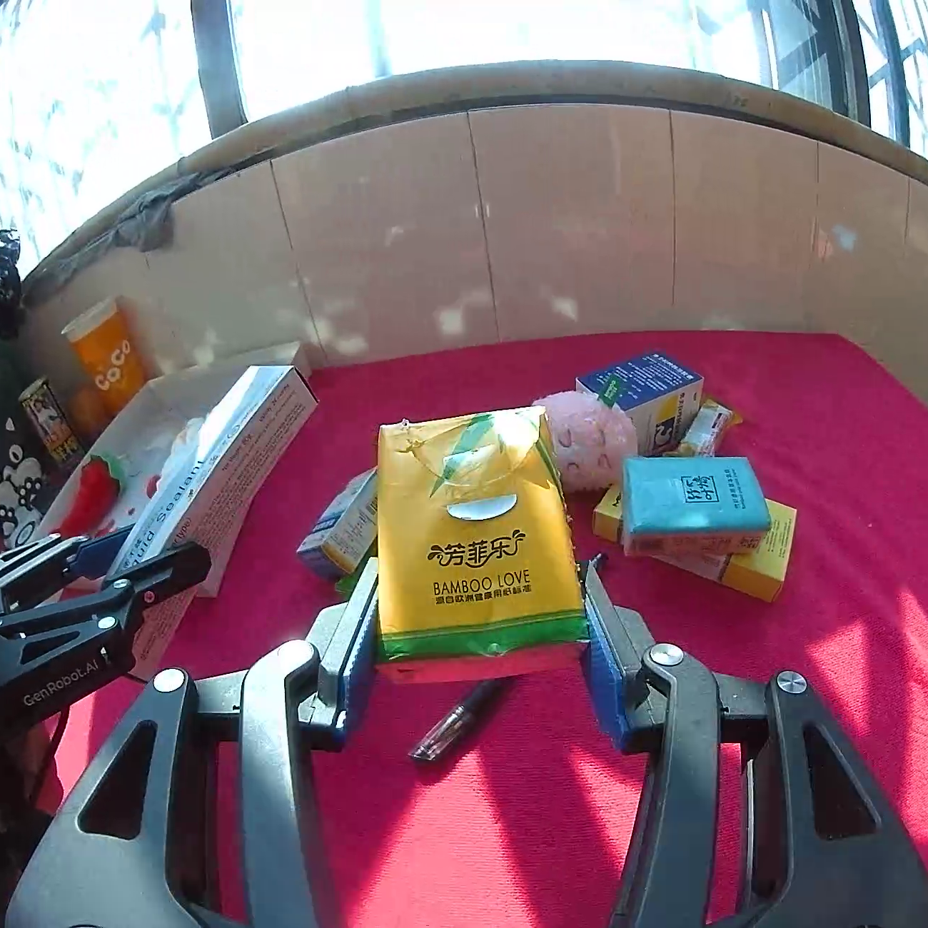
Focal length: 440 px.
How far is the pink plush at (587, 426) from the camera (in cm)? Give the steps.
True size ≈ 5.8 cm
Edge pixels: (574, 390), (609, 485)
Apparent size = √((609 - 574)² + (485 - 390)²) = 101 px
Distance from the camera = focal length · true size / apparent size = 440 · 5.8 / 101 = 25.3 cm
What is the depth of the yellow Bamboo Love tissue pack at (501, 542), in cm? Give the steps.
True size ≈ 4.7 cm
Edge pixels: (377, 558), (570, 534)
Apparent size = √((570 - 377)² + (558 - 534)²) = 194 px
Distance from the camera = focal length · true size / apparent size = 440 · 4.7 / 194 = 10.7 cm
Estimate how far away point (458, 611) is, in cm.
9.5
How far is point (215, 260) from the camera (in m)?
0.379
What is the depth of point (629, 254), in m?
0.387
